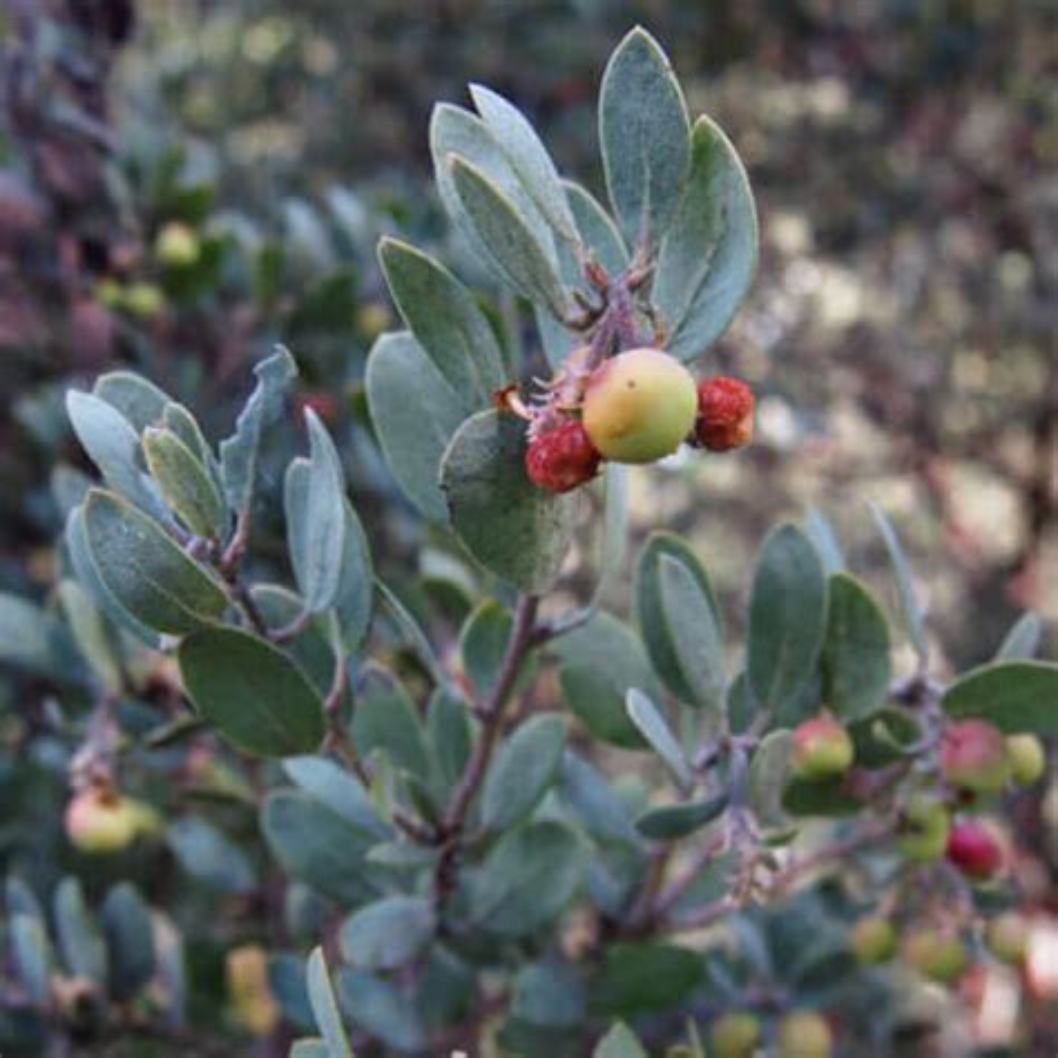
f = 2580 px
What depth would a depth sensor at the camera report for the oval gray-green leaf @ x=708, y=246? (in millimetres)
Answer: 229 millimetres
Compute the real length of the berry cluster @ x=630, y=416. (in millimetres)
Answer: 19 millimetres
What's the distance from my viewpoint to the berry cluster @ x=630, y=416? (in millimetres)
Answer: 210 millimetres
